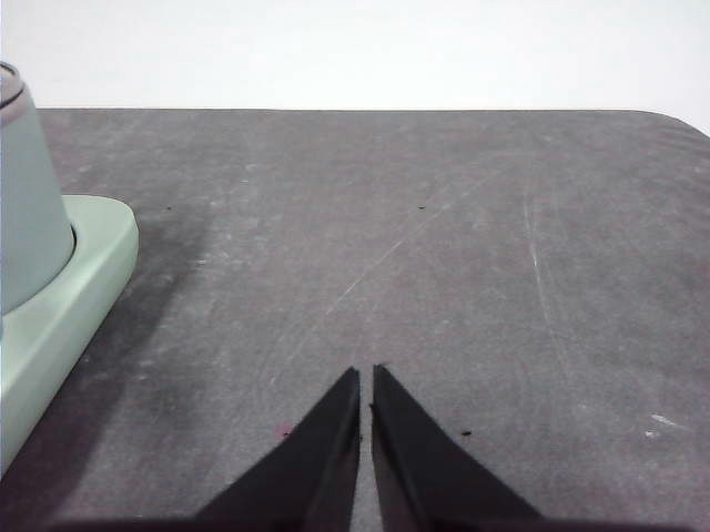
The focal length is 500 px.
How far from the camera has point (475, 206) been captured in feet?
1.491

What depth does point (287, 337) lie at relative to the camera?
30.7 cm

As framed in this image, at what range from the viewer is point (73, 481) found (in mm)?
226

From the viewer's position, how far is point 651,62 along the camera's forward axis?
65.7cm

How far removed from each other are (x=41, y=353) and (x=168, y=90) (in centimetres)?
53.7

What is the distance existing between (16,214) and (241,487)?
0.224m

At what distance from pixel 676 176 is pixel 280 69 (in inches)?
19.06

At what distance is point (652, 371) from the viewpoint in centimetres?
28.9

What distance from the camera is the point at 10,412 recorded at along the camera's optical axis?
0.660ft

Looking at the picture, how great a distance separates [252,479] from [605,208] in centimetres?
45.4

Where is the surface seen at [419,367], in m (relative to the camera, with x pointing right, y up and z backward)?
(0.032, -0.060, -0.289)

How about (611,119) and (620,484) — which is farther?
(611,119)

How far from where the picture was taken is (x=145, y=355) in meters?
0.293

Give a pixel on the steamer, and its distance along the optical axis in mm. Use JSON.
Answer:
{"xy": [24, 212], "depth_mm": 240}

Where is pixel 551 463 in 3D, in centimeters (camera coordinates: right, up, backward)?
(8.9, -9.5, -23.8)

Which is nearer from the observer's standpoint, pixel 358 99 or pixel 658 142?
pixel 658 142

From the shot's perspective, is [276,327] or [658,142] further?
[658,142]

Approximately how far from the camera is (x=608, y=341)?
0.309 metres
